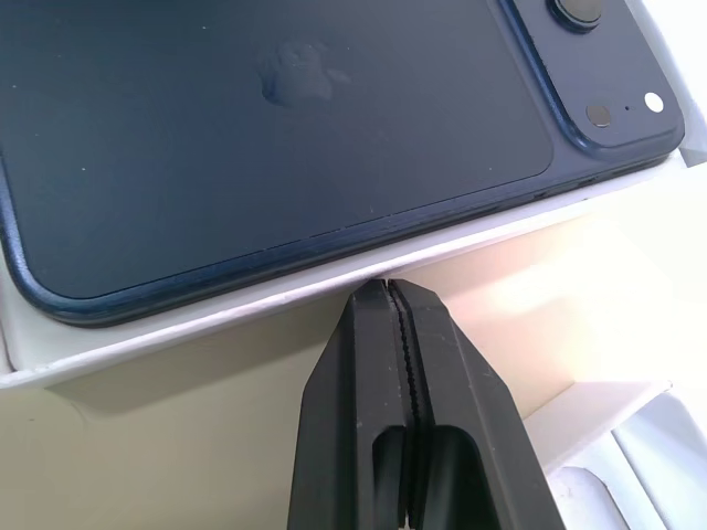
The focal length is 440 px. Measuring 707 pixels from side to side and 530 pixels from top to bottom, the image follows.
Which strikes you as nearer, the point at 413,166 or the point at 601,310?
the point at 413,166

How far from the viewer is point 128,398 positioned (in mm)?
105

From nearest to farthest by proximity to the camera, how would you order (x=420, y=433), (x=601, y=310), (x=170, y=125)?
1. (x=420, y=433)
2. (x=170, y=125)
3. (x=601, y=310)

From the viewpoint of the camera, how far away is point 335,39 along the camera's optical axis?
0.10 metres

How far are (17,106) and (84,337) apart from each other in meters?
0.04

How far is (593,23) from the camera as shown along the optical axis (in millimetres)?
117

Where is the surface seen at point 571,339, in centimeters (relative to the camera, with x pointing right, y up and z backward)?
(7.7, -2.6, -14.8)

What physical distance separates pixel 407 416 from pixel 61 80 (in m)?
0.09

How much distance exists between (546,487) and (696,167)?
114 millimetres

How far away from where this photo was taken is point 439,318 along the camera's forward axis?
79 mm

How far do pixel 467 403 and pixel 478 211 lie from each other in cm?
5.2

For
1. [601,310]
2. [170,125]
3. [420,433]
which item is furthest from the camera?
[601,310]

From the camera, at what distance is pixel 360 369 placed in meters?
0.07

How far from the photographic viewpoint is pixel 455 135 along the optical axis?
10.1 centimetres

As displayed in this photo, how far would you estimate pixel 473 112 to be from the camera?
0.10 meters

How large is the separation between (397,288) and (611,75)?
0.09 meters

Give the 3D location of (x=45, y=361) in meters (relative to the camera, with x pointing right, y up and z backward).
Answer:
(-0.053, -0.017, -0.076)

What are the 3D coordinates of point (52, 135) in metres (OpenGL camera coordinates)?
(-0.055, 0.024, -0.080)

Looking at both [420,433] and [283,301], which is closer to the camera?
[420,433]

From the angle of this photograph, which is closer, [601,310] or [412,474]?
[412,474]

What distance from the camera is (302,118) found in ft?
0.30

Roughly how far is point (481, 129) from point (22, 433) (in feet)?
0.42

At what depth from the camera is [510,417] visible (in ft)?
0.21
